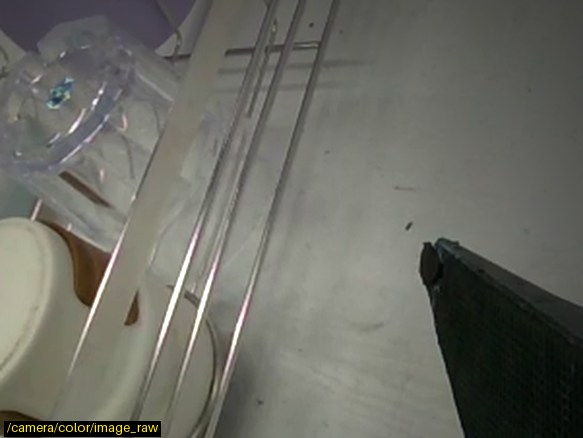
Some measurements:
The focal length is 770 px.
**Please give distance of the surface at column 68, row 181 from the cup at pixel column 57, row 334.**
Measured point to point, the surface at column 68, row 181 and the cup at pixel column 57, row 334 are 60 mm apart.

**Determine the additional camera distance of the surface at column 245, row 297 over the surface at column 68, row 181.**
The extra depth of the surface at column 245, row 297 over the surface at column 68, row 181 is 60 mm.

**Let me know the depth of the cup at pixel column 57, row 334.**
From the lens, the cup at pixel column 57, row 334 is about 223 mm away.

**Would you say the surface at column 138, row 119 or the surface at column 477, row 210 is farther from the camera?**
Measured from the camera, the farther of the surface at column 138, row 119 and the surface at column 477, row 210 is the surface at column 477, row 210.

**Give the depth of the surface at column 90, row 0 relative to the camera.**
The distance from the camera to the surface at column 90, row 0 is 321 mm.

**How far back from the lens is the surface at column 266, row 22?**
The estimated depth of the surface at column 266, row 22 from the camera is 350 mm.

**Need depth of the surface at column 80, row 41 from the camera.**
The depth of the surface at column 80, row 41 is 267 mm.

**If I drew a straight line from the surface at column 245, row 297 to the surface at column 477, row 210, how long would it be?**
Measured point to point, the surface at column 245, row 297 and the surface at column 477, row 210 are 99 mm apart.

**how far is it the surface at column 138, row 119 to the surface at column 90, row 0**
The surface at column 90, row 0 lies at a distance from the surface at column 138, row 119 of about 97 mm.

